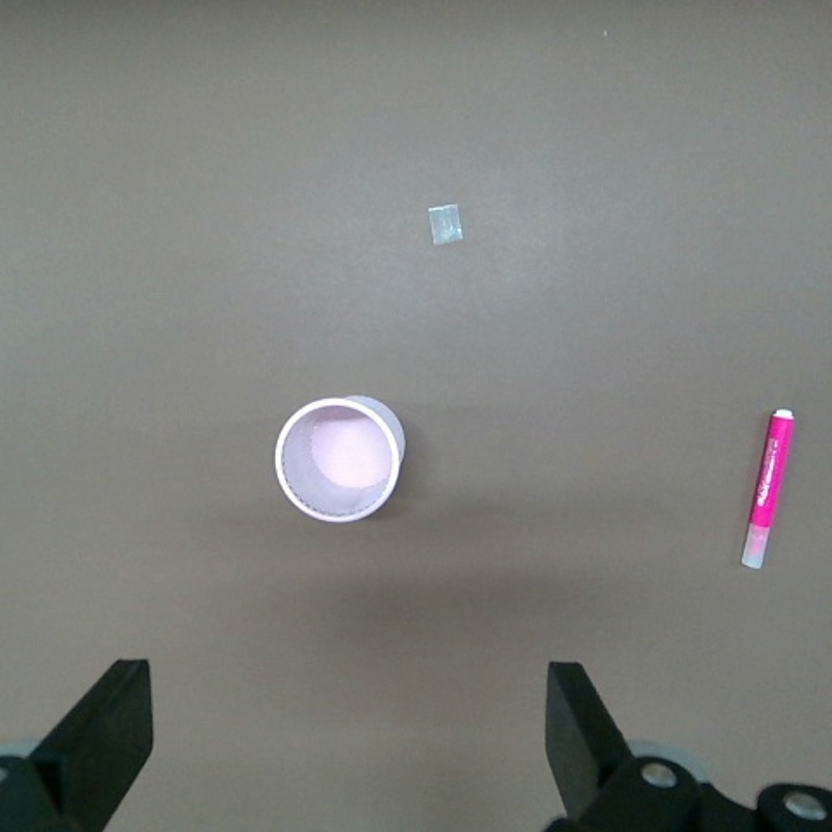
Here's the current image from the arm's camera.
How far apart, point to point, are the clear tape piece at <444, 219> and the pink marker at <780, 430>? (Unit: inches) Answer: around 12.6 inches
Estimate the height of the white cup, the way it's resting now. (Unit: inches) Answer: around 3.4 inches
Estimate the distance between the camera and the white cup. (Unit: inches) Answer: around 22.5 inches
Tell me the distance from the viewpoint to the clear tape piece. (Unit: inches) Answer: around 21.5 inches
